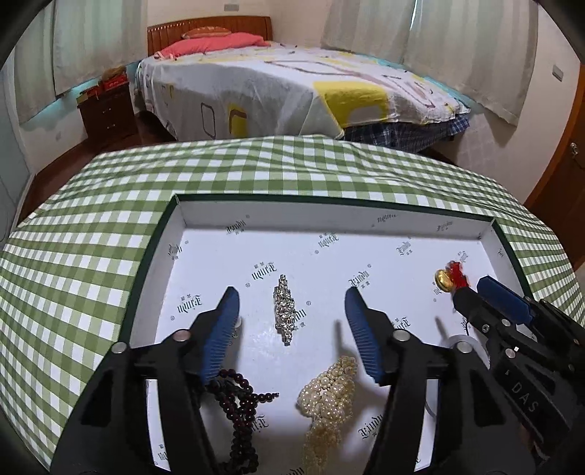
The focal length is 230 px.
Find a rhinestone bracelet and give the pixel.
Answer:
(285, 310)

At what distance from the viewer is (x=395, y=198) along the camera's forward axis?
214mm

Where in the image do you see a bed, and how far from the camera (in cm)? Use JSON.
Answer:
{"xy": [292, 91], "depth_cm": 33.0}

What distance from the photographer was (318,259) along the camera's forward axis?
17.3 centimetres

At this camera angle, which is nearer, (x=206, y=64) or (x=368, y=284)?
(x=368, y=284)

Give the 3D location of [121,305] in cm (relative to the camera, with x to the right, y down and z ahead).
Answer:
(-13.2, 5.4, 13.1)

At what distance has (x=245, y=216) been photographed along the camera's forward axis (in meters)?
0.178

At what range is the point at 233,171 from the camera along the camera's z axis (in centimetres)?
23.1

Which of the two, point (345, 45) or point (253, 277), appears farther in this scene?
point (345, 45)

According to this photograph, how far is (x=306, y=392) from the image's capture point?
0.326 ft

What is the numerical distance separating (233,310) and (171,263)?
0.083 metres

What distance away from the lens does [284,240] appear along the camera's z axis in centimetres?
18.1

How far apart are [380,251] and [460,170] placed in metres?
0.367

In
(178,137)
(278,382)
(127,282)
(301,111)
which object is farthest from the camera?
(178,137)

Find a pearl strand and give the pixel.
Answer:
[329,394]

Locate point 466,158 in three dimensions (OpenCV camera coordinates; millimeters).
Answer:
(1251, -555, 1192)

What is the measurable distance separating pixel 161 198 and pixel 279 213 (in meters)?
0.129

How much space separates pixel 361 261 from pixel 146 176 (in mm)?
250

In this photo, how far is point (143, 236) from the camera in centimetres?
17.3

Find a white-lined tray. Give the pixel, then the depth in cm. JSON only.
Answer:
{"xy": [329, 208], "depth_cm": 17.5}

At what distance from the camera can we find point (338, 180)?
0.743ft
